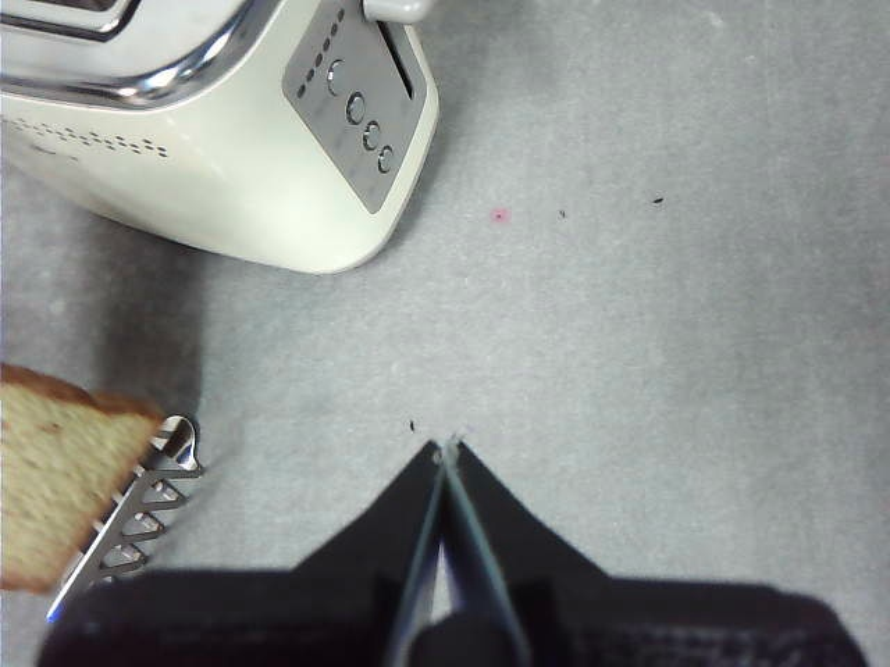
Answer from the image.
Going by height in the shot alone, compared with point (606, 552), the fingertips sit higher.
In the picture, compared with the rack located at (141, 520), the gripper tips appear higher.
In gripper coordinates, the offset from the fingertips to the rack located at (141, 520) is 17.7 centimeters left, 15.6 centimeters down and 17.8 centimeters forward.
